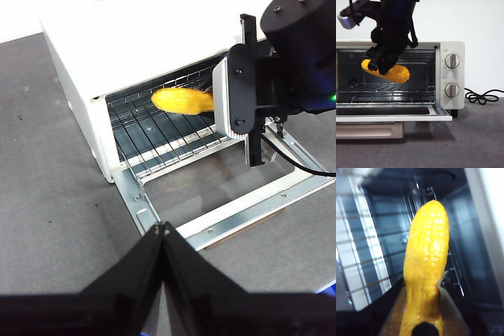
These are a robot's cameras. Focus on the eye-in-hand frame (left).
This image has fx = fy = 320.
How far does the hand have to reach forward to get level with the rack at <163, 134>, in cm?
38.9

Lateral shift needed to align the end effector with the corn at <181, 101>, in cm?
right: 2.1

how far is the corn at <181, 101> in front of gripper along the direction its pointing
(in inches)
10.2

